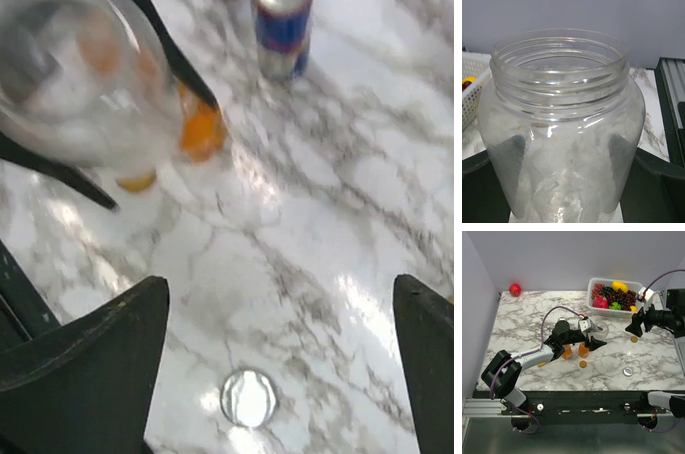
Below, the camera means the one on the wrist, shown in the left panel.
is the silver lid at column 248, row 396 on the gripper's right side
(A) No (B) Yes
A
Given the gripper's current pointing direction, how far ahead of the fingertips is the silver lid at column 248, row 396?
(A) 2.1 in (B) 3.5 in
B
